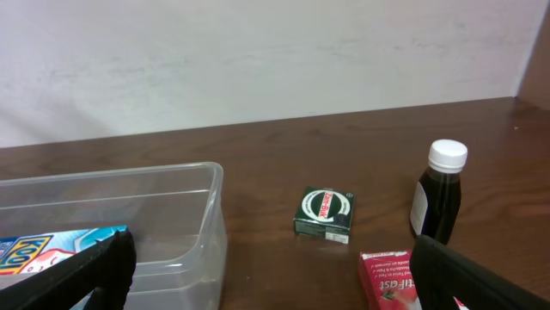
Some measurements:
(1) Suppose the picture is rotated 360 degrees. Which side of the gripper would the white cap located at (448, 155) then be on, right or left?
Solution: Right
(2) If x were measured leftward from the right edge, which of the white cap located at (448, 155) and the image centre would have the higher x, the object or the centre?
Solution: The centre
